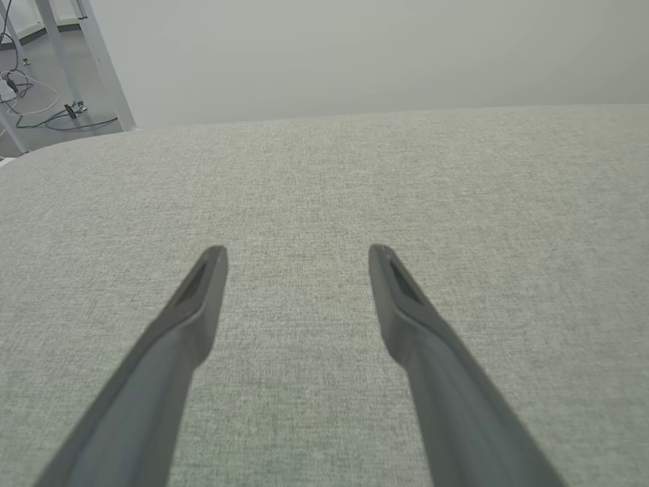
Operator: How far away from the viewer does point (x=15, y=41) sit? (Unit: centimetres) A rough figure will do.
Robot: approx. 168 cm
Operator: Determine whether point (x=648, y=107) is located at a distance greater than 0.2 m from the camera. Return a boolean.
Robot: true
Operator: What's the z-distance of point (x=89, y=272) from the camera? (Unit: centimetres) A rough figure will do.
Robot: approx. 18 cm
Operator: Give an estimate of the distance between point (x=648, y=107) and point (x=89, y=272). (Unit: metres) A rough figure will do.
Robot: approx. 0.47 m
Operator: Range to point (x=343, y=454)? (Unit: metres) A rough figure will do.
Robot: approx. 0.13 m
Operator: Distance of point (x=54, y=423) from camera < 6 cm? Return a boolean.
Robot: false
